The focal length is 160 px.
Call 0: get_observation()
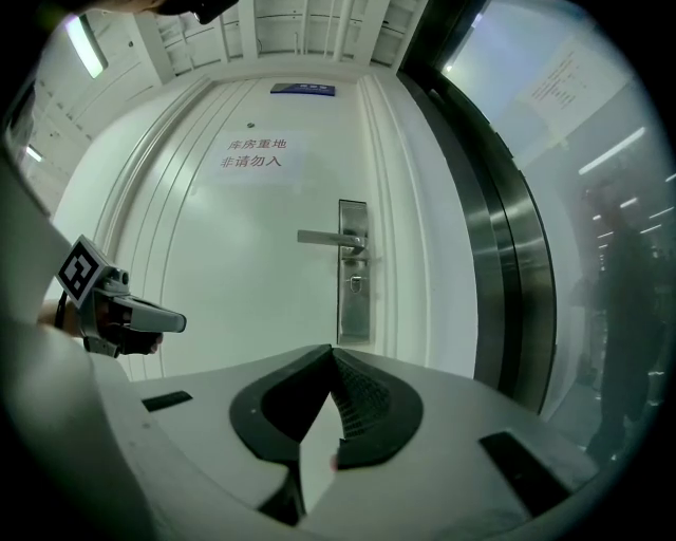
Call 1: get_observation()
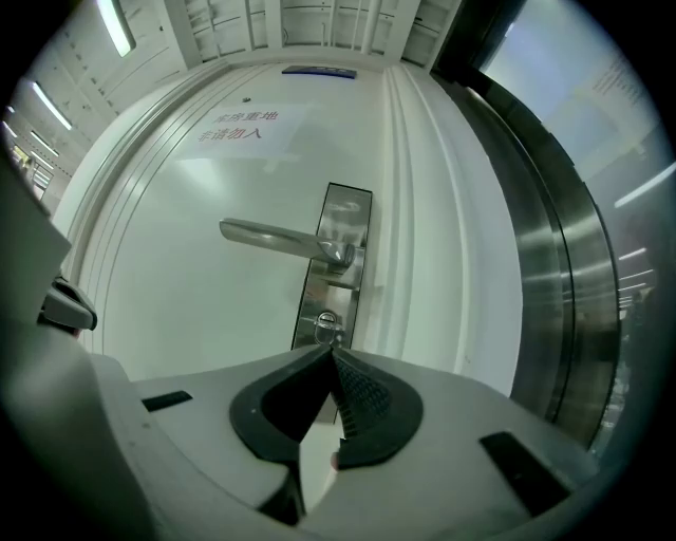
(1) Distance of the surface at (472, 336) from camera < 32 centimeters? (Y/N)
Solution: Y
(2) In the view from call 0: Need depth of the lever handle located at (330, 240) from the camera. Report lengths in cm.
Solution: The estimated depth of the lever handle located at (330, 240) from the camera is 29.1 centimeters.
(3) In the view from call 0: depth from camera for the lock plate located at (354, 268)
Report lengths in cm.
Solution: In camera coordinates, the lock plate located at (354, 268) has a depth of 34.4 centimeters.
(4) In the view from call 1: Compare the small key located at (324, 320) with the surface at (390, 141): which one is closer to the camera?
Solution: In the depth comparison of the small key located at (324, 320) and the surface at (390, 141), the closer one is the small key located at (324, 320).
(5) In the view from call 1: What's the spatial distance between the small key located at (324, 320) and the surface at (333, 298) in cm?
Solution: The estimated distance from the surface at (333, 298) to the small key located at (324, 320) is 2.8 centimeters.
